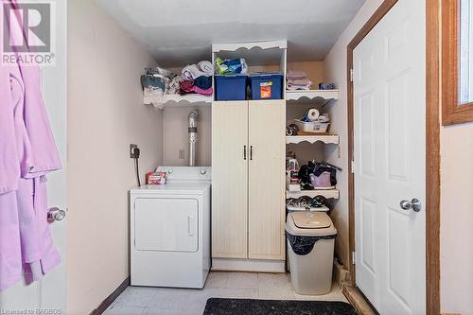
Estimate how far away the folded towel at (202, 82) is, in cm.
236.5
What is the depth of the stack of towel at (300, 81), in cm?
234.6
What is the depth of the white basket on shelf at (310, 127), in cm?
237.3
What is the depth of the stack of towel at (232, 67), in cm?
235.7
